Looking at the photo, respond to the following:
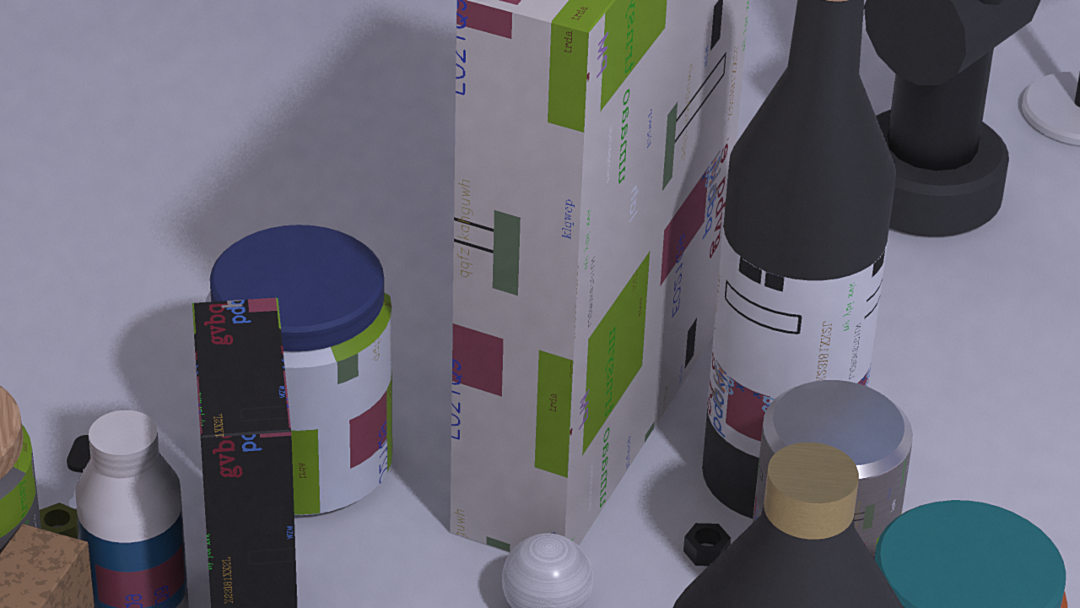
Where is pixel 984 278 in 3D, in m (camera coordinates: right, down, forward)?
(0.241, -0.014, 1.504)

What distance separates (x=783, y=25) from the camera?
1.695 m

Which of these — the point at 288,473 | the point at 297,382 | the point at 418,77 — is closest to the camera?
the point at 288,473

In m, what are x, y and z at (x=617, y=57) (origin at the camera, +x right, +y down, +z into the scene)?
(0.033, -0.104, 1.171)

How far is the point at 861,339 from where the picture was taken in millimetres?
1290

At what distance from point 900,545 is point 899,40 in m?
0.421

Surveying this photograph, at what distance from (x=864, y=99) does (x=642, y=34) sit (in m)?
0.109

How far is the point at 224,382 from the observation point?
45.99 inches

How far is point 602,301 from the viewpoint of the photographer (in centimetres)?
125.0

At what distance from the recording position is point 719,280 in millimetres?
1299

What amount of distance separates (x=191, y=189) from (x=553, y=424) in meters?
0.367

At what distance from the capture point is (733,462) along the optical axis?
4.380ft

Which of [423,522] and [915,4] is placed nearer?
[423,522]

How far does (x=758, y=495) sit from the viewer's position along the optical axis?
4.069ft

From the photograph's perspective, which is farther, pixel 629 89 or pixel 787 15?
pixel 787 15

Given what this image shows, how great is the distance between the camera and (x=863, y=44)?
5.517 ft

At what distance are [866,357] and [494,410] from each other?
0.586 feet
